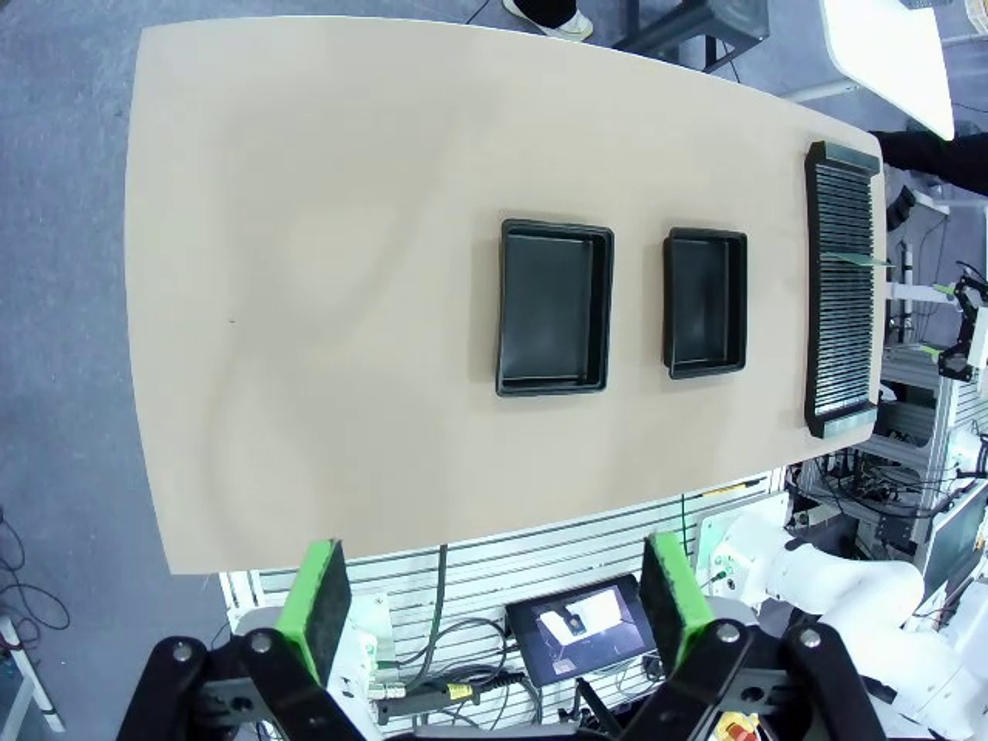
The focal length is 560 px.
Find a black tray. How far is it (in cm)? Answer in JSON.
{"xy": [558, 266], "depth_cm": 62.7}
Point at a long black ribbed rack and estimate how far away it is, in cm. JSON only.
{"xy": [839, 170], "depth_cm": 75.1}
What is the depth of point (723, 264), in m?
0.715
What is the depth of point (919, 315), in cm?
243.4
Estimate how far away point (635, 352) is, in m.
0.686
